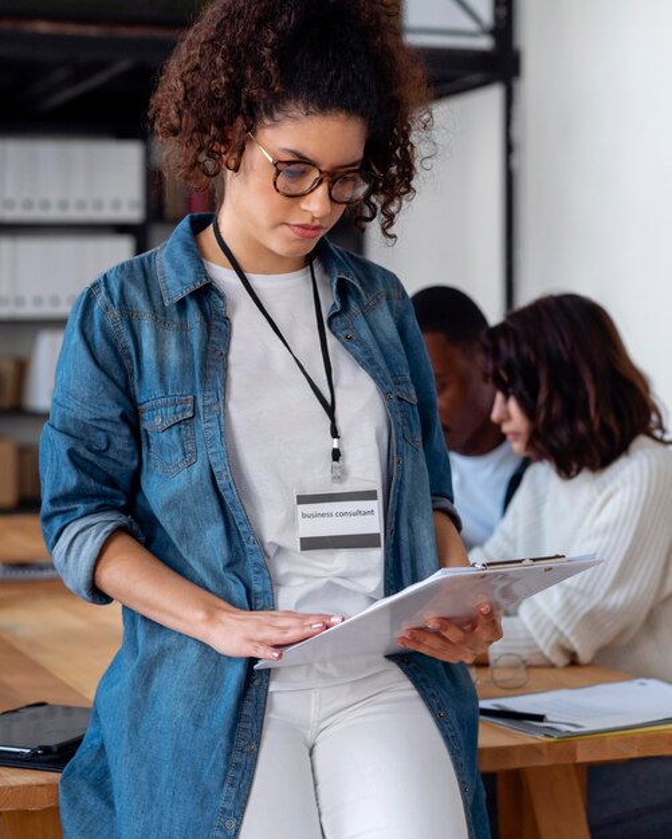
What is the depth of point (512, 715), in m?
1.937
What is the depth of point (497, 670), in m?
2.242
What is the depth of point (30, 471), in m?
6.270
